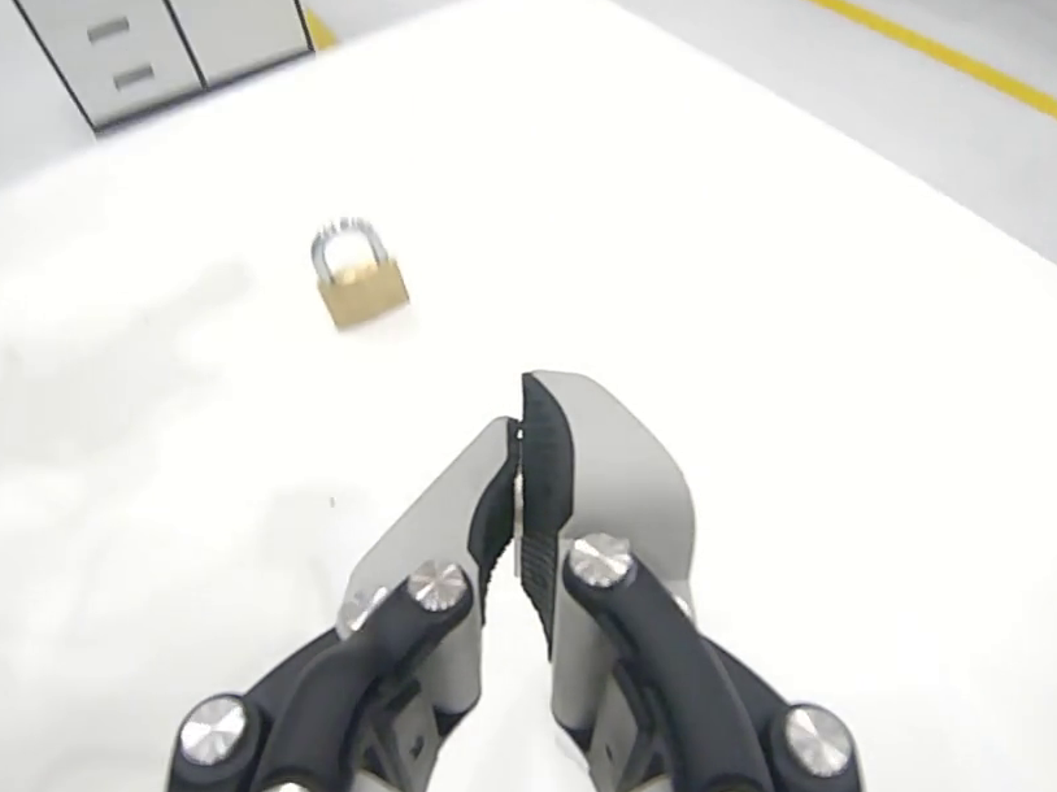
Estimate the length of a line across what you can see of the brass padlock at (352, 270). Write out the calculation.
Real size: about 4.1 cm
Edges: (318, 286), (388, 255)
Apparent size = sqrt((388 - 318)^2 + (286 - 255)^2) = 77 px
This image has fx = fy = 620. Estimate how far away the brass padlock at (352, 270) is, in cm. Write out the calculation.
Depth = focal length * real size / apparent size = 620 * 4.1 / 77 = 33.0 cm
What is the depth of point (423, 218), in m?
0.40
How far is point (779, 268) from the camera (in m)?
0.33
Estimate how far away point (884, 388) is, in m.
0.28
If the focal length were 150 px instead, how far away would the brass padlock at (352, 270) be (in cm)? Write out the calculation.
Depth = focal length * real size / apparent size = 150 * 4.1 / 77 = 8.0 cm
